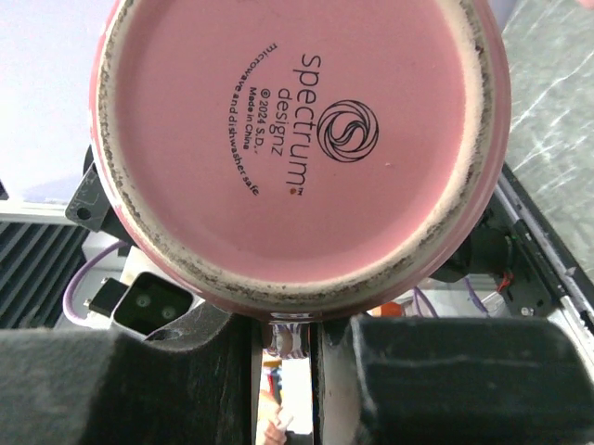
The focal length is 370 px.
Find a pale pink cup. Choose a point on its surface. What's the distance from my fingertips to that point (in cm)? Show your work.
Where the fingertips would meet: pixel (296, 261), depth ≈ 14.9 cm
Pale pink cup: pixel (298, 153), depth ≈ 7.2 cm
Forward = object depth - fingertip depth = 7.2 - 14.9 = -7.7 cm
Right of the fingertips ≈ 0.2 cm
Down from the fingertips ≈ -3.0 cm
Total distance = sqrt(forward^2 + right^2 + down^2) = sqrt((-7.7)^2 + 0.2^2 + (-3.0)^2) = 8.3 cm
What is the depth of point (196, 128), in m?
0.072
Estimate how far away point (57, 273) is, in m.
2.698
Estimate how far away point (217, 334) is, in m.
0.074
